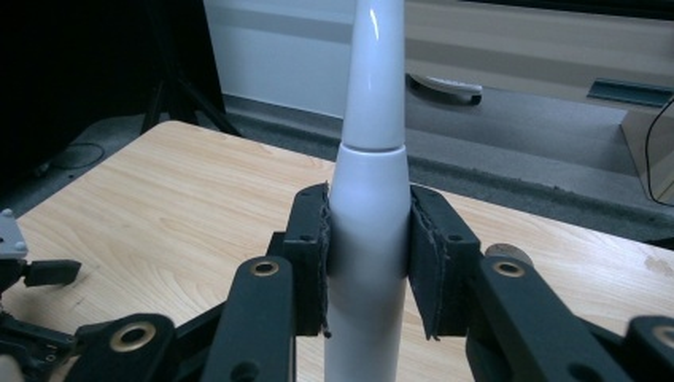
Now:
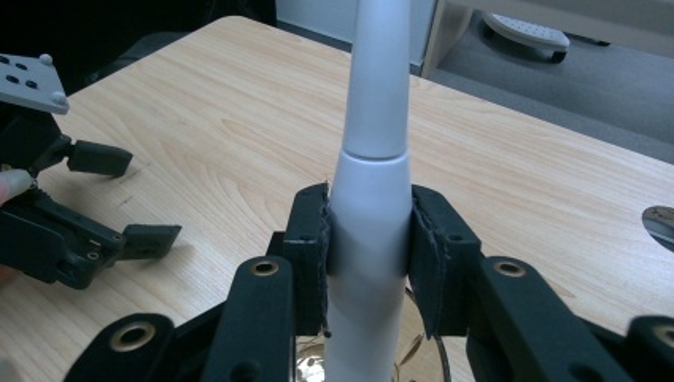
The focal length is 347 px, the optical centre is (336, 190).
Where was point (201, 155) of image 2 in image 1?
[142, 252]
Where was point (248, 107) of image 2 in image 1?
[182, 204]
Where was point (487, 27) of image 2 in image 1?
[412, 80]
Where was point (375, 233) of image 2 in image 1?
moved
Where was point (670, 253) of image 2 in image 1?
hidden
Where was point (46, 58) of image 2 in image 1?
[8, 212]
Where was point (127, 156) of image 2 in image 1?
[77, 266]
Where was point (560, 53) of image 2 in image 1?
[477, 96]
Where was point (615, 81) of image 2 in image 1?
[526, 115]
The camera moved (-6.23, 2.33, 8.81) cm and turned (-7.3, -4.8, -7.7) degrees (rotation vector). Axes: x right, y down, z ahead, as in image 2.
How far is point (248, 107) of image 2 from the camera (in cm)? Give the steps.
Match in image 1: (182, 204)
Lens distortion: small
Without the rotation = (182, 204) rotated by (7.3, 4.8, 7.7) degrees = (217, 142)
Parallax in y = 142 - 107 = 35 px
Pixels from centre = 142 - 190 = -48 px
Depth = (focal length * move down - pixels from centre * move ahead) / parallax = (347 * 2.33 - (-48) * 8.81) / 35 = (808.51 - (-422.88)) / 35 = 1231.39 / 35 = 35.2 cm
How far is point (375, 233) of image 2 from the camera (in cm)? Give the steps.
Match in image 1: it moved, so can't triangulate
Depth by eye ≈ 8.7 cm
